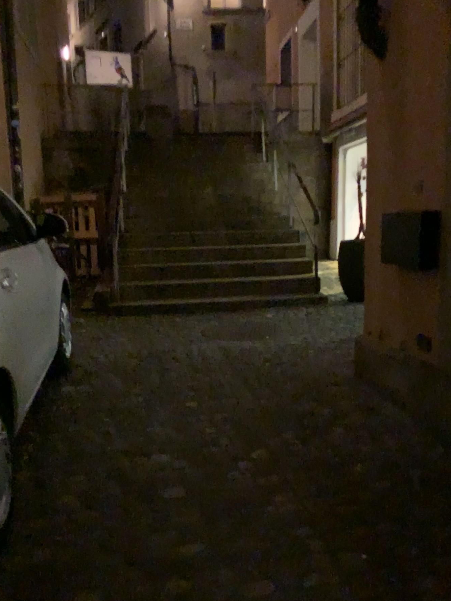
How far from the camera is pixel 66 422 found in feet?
9.69

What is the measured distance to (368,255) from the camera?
3.39 m

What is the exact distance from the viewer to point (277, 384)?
3.40 m

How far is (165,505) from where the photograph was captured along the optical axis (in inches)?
84.9

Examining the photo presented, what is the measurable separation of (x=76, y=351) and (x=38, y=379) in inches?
47.7

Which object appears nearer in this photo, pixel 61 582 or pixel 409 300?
pixel 61 582

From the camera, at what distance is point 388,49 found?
9.75 ft

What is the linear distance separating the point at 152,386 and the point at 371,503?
1660 millimetres

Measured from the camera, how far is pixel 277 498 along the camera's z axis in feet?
7.18

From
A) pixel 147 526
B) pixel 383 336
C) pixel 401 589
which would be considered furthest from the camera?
pixel 383 336

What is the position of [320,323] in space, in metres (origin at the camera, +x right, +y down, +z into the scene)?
(0.85, 0.21, 4.79)

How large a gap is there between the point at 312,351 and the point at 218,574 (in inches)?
94.0

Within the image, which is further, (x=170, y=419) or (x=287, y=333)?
(x=287, y=333)

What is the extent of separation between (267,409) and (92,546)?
1350 millimetres

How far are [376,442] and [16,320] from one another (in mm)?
1790

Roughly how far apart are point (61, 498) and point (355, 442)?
1.39 m

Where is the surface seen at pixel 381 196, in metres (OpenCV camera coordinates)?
(0.94, -0.62, 3.21)

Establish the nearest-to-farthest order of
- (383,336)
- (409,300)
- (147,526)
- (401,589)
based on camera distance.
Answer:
(401,589) → (147,526) → (409,300) → (383,336)

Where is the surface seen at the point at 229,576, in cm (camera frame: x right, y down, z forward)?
(1, 91, 177)

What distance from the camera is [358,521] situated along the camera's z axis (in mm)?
2030

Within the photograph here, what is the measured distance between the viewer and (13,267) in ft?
7.90

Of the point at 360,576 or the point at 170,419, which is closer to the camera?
the point at 360,576

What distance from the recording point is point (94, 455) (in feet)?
8.47
